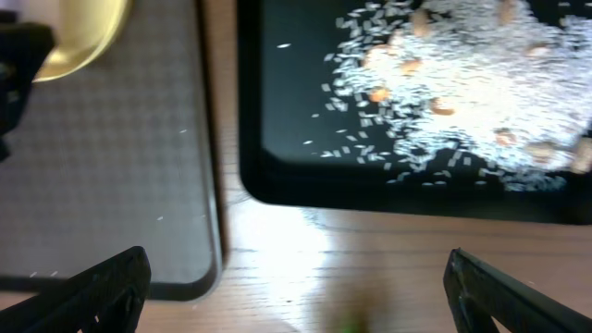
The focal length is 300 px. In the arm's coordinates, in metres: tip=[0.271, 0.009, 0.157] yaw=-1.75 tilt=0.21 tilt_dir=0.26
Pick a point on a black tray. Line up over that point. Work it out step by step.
Black tray: pixel (289, 177)
Going straight down, the gripper lands at: (312, 160)
Error right in the picture: about -0.020 m
Error up in the picture: about -0.016 m
Picture right, in the arm's axes = (cos(yaw), sin(yaw)) = (cos(-1.75), sin(-1.75)) = (-0.178, -0.984)
Picture up, in the arm's axes = (-sin(yaw), cos(yaw)) = (0.984, -0.178)
Move = error right * picture right + error up * picture up = -0.020 * (-0.178, -0.984) + (-0.016) * (0.984, -0.178) = (-0.012, 0.023) m
Goal = tip + move = (0.271, 0.009) + (-0.012, 0.023) = (0.259, 0.032) m
Length of the move = sqrt((-0.012)^2 + 0.023^2) = 0.026 m
Lined up before moving (within 0.02 m)? 0.026 >= 0.02, so no
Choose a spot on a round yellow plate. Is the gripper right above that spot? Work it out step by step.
Round yellow plate: pixel (85, 21)
Going straight down, the gripper lands at: (312, 160)
Error right in the picture: about -0.186 m
Error up in the picture: about 0.112 m
Picture right, in the arm's axes = (cos(yaw), sin(yaw)) = (cos(-1.75), sin(-1.75)) = (-0.178, -0.984)
Picture up, in the arm's axes = (-sin(yaw), cos(yaw)) = (0.984, -0.178)
Move = error right * picture right + error up * picture up = -0.186 * (-0.178, -0.984) + 0.112 * (0.984, -0.178) = (0.143, 0.163) m
Goal = tip + move = (0.271, 0.009) + (0.143, 0.163) = (0.414, 0.172) m
Length of the move = sqrt(0.143^2 + 0.163^2) = 0.217 m
Lined up (within 0.02 m)? 0.217 >= 0.02, so no
